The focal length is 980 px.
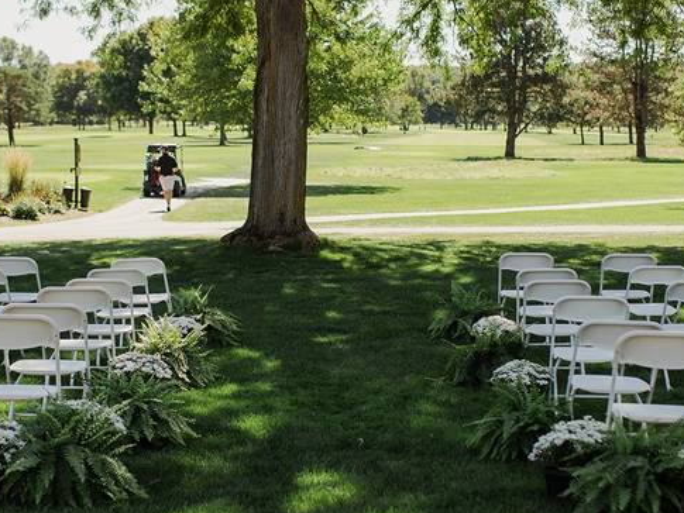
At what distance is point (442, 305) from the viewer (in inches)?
491

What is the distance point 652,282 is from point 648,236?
12.6 meters

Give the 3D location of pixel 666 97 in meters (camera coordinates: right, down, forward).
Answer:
(25.57, -12.51, 76.79)

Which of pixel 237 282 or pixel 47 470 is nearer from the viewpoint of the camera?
pixel 47 470

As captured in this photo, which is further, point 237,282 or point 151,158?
point 151,158

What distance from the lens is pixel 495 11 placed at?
2050 cm

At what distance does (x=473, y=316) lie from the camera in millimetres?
10461

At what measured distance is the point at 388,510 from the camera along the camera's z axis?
5.41 m

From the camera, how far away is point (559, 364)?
30.3ft

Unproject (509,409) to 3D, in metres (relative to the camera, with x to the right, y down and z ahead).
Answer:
(1.12, 1.02, 6.54)

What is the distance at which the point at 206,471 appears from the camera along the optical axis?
6137 millimetres

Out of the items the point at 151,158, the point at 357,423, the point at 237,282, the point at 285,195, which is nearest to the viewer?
the point at 357,423

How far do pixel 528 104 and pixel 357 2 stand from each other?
46.4 metres

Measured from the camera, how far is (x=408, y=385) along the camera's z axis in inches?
336

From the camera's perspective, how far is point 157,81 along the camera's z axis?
51.2 meters

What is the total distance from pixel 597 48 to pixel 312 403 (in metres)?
68.1

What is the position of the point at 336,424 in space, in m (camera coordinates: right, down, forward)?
(-0.04, 1.25, 7.27)

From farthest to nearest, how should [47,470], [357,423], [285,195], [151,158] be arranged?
1. [151,158]
2. [285,195]
3. [357,423]
4. [47,470]

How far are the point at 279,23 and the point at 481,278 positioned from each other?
5500 millimetres

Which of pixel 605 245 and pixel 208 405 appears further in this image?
pixel 605 245

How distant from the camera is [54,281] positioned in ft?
47.4

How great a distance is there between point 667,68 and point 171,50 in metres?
13.5

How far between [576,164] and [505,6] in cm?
4173
